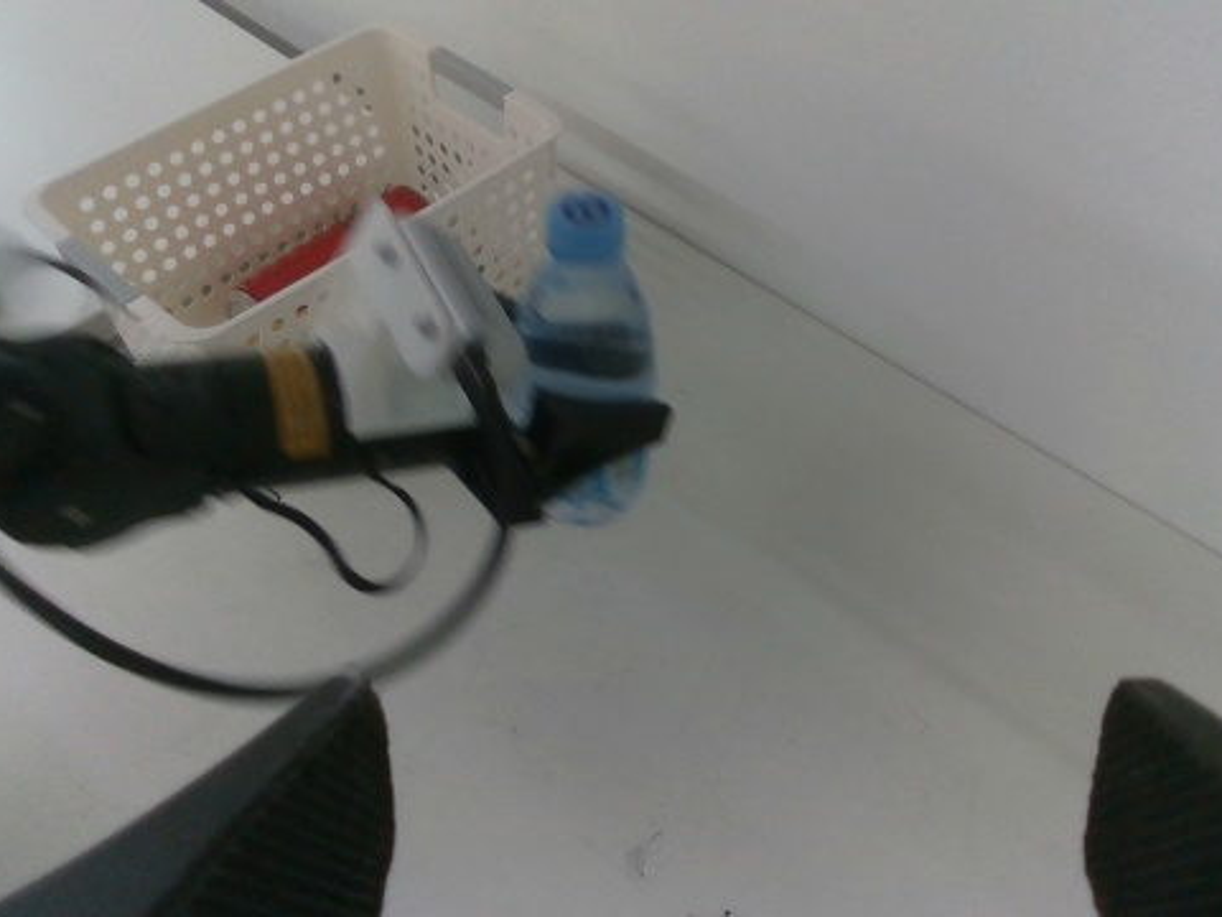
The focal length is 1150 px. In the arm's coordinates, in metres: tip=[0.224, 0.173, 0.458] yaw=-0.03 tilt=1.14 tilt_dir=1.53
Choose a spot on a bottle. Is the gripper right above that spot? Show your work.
Bottle: at (591, 357)
Going straight down, the gripper lands: below the picture
Gap right in the picture: about -0.036 m
Gap up in the picture: about 0.288 m
Picture right, in the arm's axes = (cos(yaw), sin(yaw)) = (cos(-0.03), sin(-0.03)) = (1.000, -0.030)
Picture up, in the arm's axes = (-sin(yaw), cos(yaw)) = (0.030, 1.000)
Move = gap right * picture right + gap up * picture up = -0.036 * (1.000, -0.030) + 0.288 * (0.030, 1.000) = (-0.027, 0.289) m
New position = tip + move = (0.224, 0.173) + (-0.027, 0.289) = (0.197, 0.462) m
Distance to move = sqrt((-0.027)^2 + 0.289^2) = 0.290 m
Lined up (within 0.02 m)? 0.290 >= 0.02, so no
